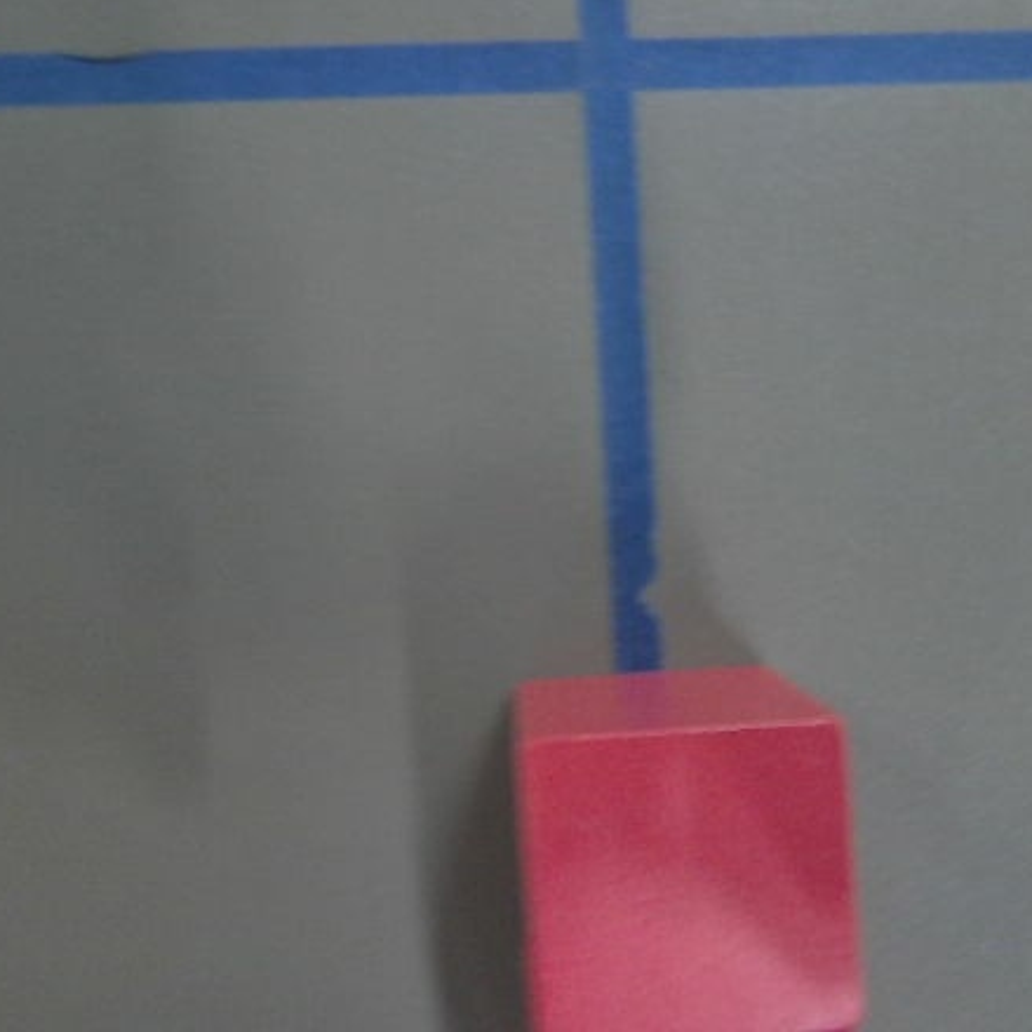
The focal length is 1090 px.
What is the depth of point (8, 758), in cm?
21.0
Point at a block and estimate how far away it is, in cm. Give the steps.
Position in the image: (682, 795)
Opposite edges: (523, 865), (849, 845)
Size in the image = √((849 - 523)² + (865 - 845)²) = 327 px
Actual size ≈ 5.0 cm
Distance from the camera = focal length · actual size / size in the image = 1090 · 5.0 / 327 = 16.7 cm
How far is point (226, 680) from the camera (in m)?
0.211
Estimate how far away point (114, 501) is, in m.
0.210
